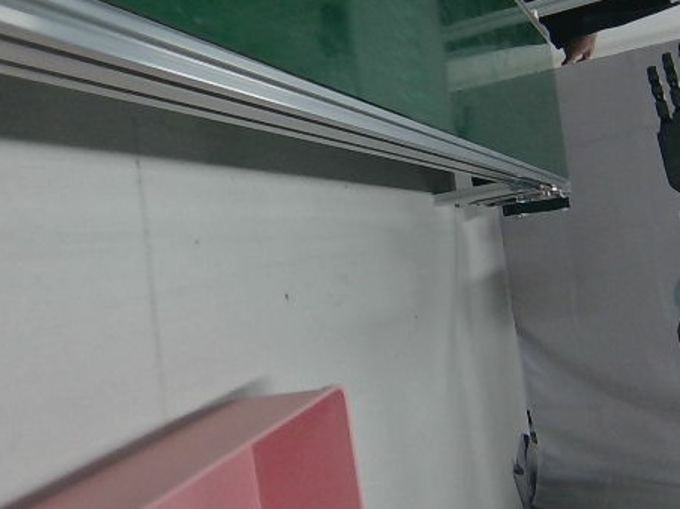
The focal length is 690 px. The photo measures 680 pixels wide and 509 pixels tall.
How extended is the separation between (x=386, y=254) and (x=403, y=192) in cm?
13.1

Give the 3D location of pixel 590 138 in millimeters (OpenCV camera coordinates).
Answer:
(534, -248, 1504)

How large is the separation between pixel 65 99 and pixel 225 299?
0.761 feet

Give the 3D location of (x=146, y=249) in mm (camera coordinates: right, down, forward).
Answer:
(-154, -4, 544)

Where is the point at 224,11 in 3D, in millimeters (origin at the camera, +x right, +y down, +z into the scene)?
(-56, -117, 327)

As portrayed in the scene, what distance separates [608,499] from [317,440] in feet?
3.708

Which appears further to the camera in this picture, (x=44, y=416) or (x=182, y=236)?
(x=182, y=236)

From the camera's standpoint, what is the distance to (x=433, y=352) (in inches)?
43.62

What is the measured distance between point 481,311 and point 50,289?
3.376 ft

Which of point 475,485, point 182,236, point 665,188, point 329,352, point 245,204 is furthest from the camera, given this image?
point 665,188

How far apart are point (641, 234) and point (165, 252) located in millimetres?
1192

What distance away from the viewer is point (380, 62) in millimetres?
511

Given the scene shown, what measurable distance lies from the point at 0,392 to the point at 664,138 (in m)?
1.092

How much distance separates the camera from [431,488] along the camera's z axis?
40.56 inches

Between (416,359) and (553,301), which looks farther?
(553,301)

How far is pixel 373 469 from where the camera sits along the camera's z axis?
86.5cm

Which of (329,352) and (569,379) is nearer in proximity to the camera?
(329,352)

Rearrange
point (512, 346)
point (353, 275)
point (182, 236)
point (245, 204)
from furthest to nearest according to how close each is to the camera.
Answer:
point (512, 346), point (353, 275), point (245, 204), point (182, 236)

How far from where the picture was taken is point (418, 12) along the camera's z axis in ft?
1.999

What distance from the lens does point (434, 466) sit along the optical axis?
104.8cm

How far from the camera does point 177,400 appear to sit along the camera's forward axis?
55.8 centimetres

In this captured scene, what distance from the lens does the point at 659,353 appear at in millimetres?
1481

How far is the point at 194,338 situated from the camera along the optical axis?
58.6 cm
